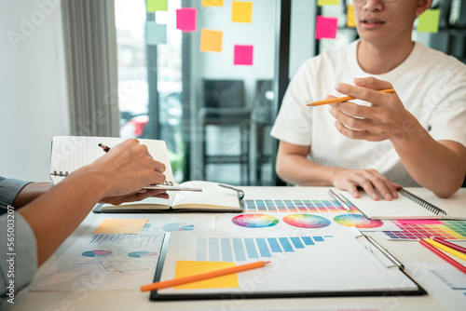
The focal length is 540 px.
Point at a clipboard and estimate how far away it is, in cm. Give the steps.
Position in the image: (291, 281)
Opposite edges: (158, 266), (425, 290)
Apparent span = sqrt((425 - 158)^2 + (290 - 266)^2) = 268 px
Real span: about 31.9 cm
Distance from the camera = focal length * real span / apparent span = 540 * 31.9 / 268 = 64.3 cm
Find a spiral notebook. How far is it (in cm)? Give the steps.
Position in the image: (91, 151)
Opposite edges: (52, 151), (201, 190)
Apparent span = sqrt((201 - 52)^2 + (190 - 151)^2) = 154 px
Real span: about 23.6 cm
Distance from the camera = focal length * real span / apparent span = 540 * 23.6 / 154 = 82.8 cm
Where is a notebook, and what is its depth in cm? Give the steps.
Position in the image: (186, 201)
Opposite edges: (93, 210), (242, 196)
Apparent span = sqrt((242 - 93)^2 + (210 - 196)^2) = 150 px
Real span: about 25.0 cm
Distance from the camera = focal length * real span / apparent span = 540 * 25.0 / 150 = 90.0 cm
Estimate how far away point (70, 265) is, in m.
0.677
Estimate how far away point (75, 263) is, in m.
0.682
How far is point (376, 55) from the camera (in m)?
1.209
